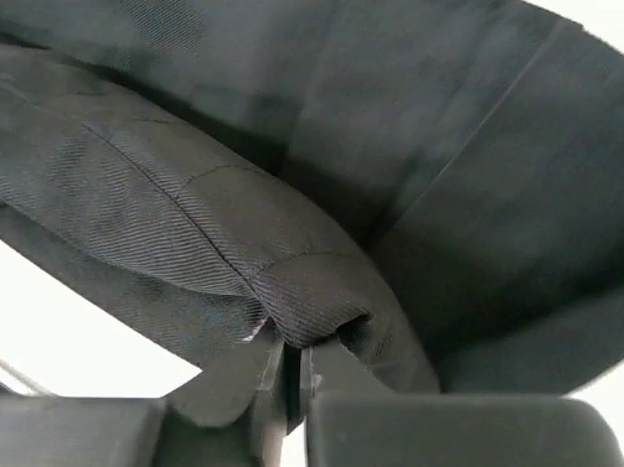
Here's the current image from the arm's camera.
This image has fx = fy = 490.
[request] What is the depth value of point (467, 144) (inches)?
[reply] 7.0 in from the camera.
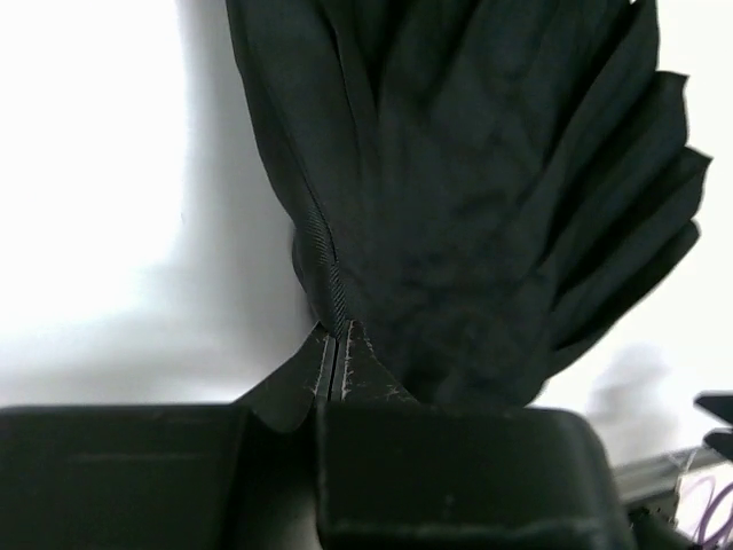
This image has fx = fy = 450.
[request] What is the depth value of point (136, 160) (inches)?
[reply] 8.5 in from the camera.
